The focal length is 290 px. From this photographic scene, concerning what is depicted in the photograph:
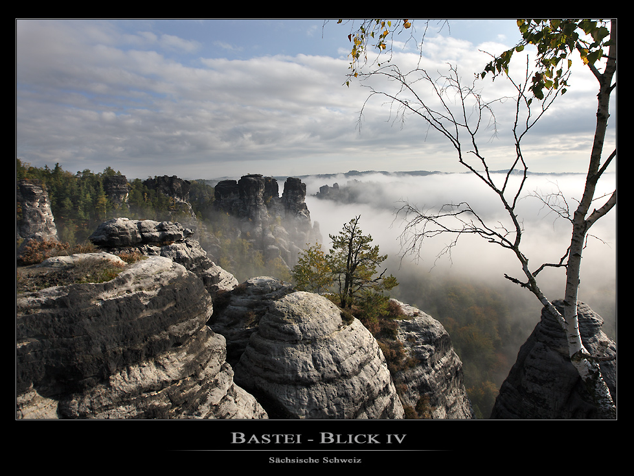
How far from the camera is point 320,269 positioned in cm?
2078

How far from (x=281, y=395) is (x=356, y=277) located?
980 cm

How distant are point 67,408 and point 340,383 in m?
8.45

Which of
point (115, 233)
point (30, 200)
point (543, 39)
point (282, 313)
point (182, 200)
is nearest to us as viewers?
point (543, 39)

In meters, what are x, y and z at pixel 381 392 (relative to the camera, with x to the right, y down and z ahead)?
(2.78, 6.69, 12.64)

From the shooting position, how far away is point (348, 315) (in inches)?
548

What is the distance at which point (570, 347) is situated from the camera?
5.18 meters

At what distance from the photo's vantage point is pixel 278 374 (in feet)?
37.6

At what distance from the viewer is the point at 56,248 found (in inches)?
315

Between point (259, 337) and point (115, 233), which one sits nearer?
point (259, 337)

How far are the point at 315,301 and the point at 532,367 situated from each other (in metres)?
12.9

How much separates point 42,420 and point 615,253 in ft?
39.4

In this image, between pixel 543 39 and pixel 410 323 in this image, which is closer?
pixel 543 39

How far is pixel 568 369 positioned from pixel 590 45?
1666 cm

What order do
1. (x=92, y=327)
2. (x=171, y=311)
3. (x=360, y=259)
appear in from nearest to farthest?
(x=92, y=327) < (x=171, y=311) < (x=360, y=259)

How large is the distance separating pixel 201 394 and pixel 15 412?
3.99m

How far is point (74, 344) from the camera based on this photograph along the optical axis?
657 centimetres

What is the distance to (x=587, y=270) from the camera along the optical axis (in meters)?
7.81

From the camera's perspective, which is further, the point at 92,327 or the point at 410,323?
the point at 410,323

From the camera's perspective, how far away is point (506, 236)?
19.3ft

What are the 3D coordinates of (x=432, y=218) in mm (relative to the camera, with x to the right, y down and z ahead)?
(2171, -370, 5467)

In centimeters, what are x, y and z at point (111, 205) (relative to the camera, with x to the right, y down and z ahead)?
(-4271, -679, 6053)

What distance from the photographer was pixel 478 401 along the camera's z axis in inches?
2091
